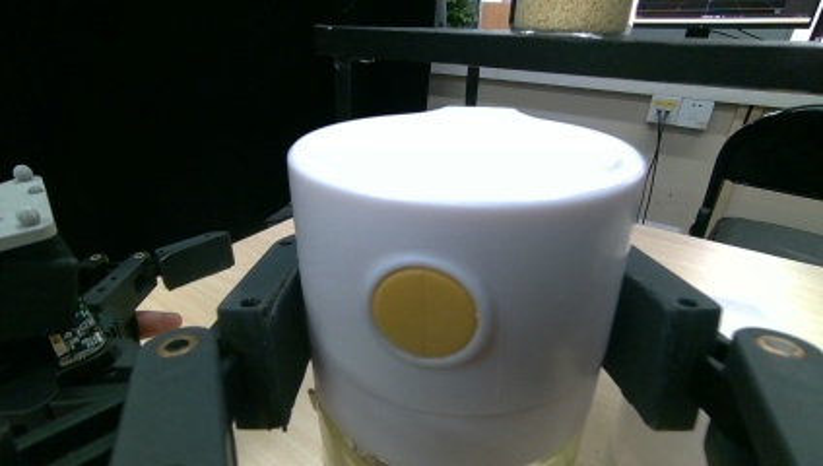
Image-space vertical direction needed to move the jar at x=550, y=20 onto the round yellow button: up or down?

down

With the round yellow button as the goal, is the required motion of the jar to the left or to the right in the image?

left

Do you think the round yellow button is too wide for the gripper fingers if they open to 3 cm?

no

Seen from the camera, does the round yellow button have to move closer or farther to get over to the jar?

farther

